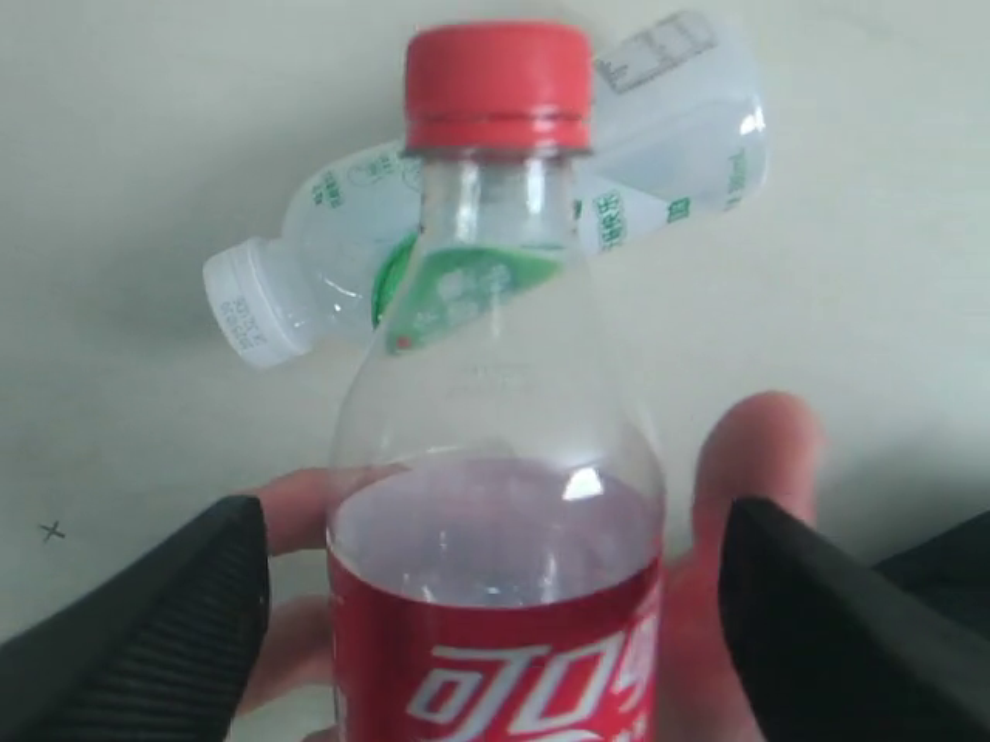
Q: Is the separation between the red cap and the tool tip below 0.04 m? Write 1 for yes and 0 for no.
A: 0
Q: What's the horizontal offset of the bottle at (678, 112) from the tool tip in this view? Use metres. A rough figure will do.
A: right by 0.05 m
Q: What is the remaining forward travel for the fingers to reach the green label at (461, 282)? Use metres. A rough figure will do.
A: 0.01 m
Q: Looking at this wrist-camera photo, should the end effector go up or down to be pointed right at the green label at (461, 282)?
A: up
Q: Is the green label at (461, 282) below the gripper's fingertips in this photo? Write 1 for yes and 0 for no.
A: 0
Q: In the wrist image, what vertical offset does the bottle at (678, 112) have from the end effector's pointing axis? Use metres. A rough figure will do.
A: up by 0.06 m
